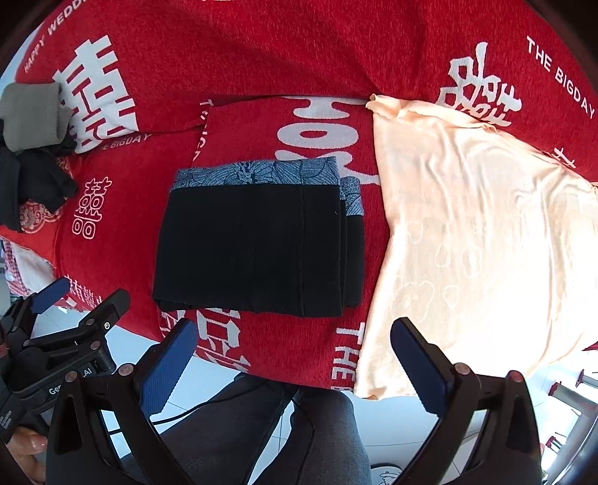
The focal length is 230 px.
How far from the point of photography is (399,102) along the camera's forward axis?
294mm

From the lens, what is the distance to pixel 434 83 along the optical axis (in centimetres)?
23.5

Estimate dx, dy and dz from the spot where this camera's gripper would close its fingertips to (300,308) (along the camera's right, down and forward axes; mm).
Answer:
(5, 19, 100)

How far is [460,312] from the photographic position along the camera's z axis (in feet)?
0.814

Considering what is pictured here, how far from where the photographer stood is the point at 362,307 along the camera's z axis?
27.0cm

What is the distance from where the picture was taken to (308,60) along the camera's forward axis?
0.250m

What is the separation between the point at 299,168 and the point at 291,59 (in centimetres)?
19.4

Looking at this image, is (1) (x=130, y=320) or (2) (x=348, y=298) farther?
(1) (x=130, y=320)

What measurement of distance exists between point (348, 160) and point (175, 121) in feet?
1.191

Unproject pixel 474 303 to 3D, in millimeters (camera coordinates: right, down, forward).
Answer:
(252, 70, 245)

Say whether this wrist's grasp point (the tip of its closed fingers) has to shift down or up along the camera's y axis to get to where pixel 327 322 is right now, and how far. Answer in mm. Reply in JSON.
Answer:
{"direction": "down", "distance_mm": 51}

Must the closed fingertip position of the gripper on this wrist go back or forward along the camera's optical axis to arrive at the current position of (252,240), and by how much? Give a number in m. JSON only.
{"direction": "forward", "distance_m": 0.124}

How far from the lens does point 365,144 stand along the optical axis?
317mm

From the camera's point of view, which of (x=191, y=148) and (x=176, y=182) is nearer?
(x=176, y=182)

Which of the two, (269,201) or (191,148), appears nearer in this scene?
(269,201)

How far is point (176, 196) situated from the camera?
0.279 m

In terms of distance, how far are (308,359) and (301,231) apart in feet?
0.571

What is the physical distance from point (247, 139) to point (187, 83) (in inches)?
6.93

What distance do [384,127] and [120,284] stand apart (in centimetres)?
55.9

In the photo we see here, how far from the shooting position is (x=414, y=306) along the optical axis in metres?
0.261

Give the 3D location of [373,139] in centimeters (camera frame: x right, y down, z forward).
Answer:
(12.4, -18.1, 31.7)

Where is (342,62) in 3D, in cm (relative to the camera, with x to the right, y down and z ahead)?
(7.0, -28.3, 24.5)

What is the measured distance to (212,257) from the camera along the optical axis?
0.856ft

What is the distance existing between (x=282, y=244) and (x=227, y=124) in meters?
0.291

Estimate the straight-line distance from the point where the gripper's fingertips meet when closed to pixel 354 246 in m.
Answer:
0.153
